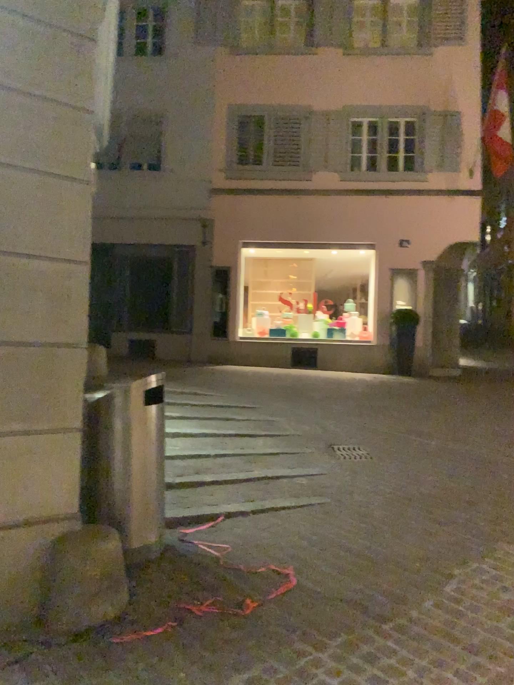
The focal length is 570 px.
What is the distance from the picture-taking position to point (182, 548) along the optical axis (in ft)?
12.3

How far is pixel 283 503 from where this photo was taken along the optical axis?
14.7 feet

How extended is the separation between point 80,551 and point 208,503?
5.03ft

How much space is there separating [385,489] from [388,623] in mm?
1929

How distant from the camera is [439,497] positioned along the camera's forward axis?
4586mm

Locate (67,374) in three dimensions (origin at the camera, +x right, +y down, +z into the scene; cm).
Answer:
(-106, 22, 320)

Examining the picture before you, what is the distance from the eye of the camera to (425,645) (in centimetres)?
271

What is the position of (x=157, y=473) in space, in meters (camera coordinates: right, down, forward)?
(-0.64, 0.90, 3.72)

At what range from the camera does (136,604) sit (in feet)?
10.2

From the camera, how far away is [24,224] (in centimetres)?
306

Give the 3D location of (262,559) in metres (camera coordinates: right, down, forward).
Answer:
(0.04, 1.41, 3.59)

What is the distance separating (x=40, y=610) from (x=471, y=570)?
246 centimetres

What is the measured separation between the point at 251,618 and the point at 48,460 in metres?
1.38

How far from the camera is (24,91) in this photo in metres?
3.06

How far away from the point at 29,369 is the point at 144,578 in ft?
4.62

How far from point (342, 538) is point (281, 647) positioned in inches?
50.5

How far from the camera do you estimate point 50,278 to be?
314 cm

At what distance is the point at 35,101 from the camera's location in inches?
122
